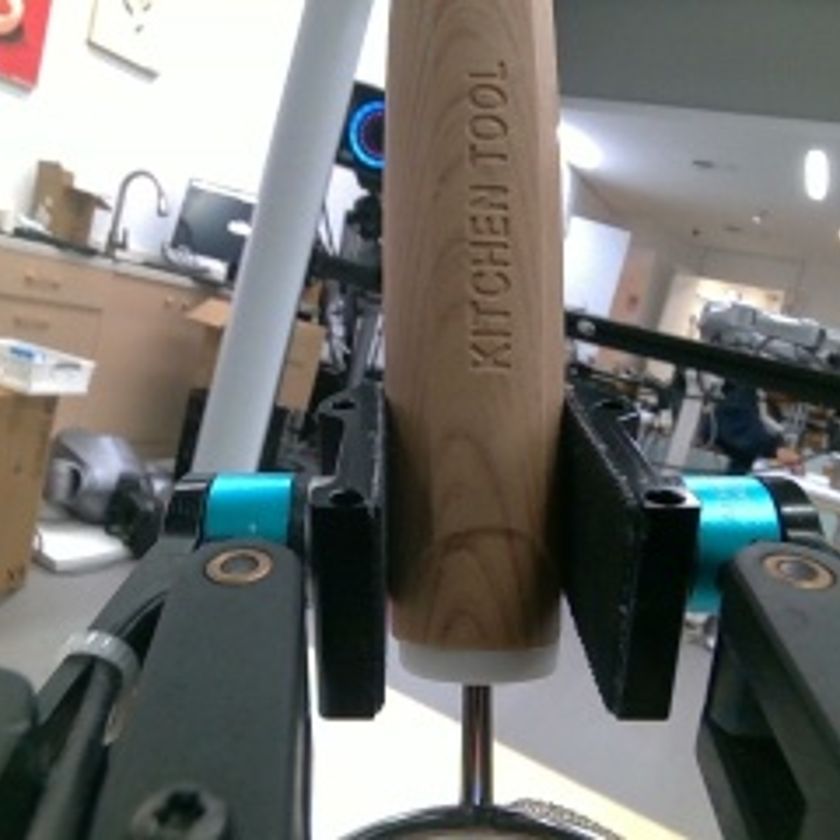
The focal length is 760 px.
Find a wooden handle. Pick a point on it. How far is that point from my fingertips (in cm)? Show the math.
Where the fingertips would meet: pixel (464, 470), depth ≈ 11.4 cm
Wooden handle: pixel (474, 225), depth ≈ 8.4 cm
Ahead = object depth − fingertip depth = 8.4 − 11.4 = -3.0 cm
Right of the fingertips ≈ -0.1 cm
Down from the fingertips ≈ -2.9 cm
Distance = √(ahead² + right² + down²) = √((-3.0)² + (-0.1)² + (-2.9)²) = 4.2 cm
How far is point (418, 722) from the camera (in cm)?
60.3
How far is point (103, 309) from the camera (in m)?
2.88
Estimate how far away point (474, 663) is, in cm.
8.5
